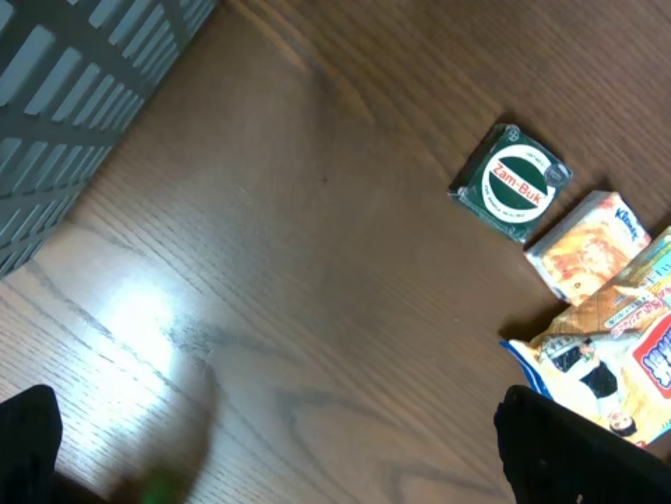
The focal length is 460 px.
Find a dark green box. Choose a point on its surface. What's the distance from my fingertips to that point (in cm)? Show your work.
Where the fingertips would meet: at (270, 414), depth ~ 9.5 cm
Dark green box: at (509, 184), depth ~ 32.7 cm
Ahead = object depth - fingertip depth = 32.7 - 9.5 = 23.2 cm
Right of the fingertips ~ 17.1 cm
Down from the fingertips ~ -8.4 cm
Total distance = sqrt(ahead**2 + right**2 + down**2) = sqrt(23.2**2 + 17.1**2 + (-8.4)**2) = 30.0 cm
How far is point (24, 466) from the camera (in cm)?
8.7
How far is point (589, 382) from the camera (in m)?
0.328
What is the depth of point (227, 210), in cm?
34.5
